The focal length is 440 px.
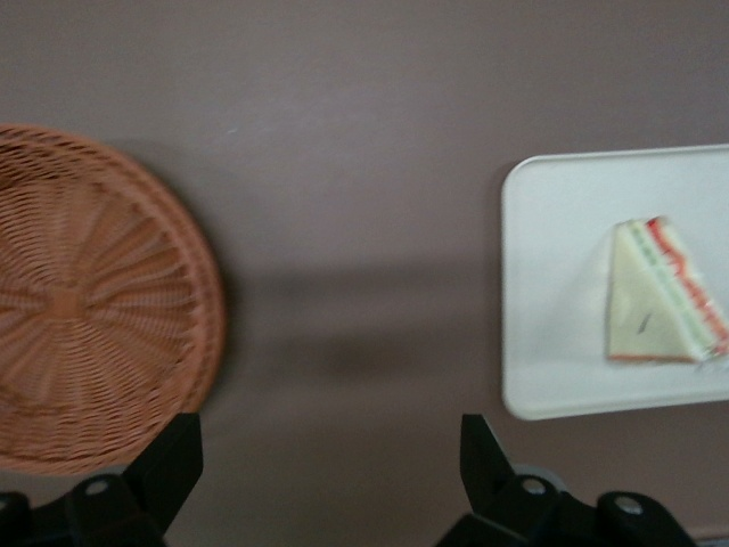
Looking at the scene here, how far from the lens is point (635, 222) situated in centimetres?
42.4

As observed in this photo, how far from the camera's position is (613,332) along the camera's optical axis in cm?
44.0

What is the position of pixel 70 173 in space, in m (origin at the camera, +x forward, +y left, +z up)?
(0.373, 0.253, 0.090)

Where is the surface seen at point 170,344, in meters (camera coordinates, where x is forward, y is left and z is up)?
(0.412, 0.184, -0.061)

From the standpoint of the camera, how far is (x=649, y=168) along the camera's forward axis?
0.419 m

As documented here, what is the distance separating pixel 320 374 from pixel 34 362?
26.5 centimetres

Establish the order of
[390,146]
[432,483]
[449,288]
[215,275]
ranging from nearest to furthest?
1. [215,275]
2. [390,146]
3. [449,288]
4. [432,483]

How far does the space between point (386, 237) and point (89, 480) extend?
335 mm

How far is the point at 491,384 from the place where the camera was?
0.455 metres

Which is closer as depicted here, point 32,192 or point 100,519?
point 100,519

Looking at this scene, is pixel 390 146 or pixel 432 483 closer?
pixel 390 146

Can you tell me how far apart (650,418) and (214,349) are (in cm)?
45.8

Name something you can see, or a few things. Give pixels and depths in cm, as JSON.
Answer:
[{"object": "tray", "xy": [558, 376], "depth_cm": 45.4}]

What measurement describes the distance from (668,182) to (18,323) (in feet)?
2.042

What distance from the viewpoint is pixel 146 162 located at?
388 mm

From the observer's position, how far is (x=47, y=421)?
0.407 m

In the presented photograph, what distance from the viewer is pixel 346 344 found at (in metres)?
0.436

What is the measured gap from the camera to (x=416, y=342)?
17.34 inches
